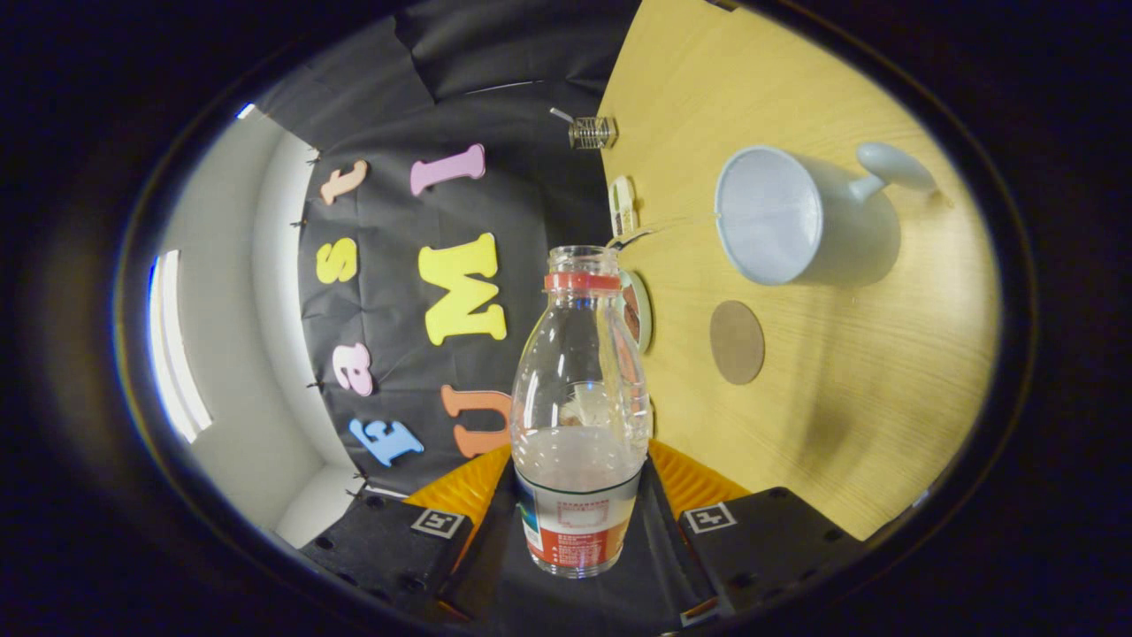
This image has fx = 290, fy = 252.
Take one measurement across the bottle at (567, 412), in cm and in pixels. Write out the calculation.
Real span ≈ 5.5 cm
Edge pixels: (509, 418), (649, 404)
Span in the image = sqrt((649 - 509)^2 + (418 - 404)^2) = 141 px
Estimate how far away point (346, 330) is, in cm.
86.6
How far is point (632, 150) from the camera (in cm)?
46.1
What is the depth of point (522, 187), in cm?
74.9
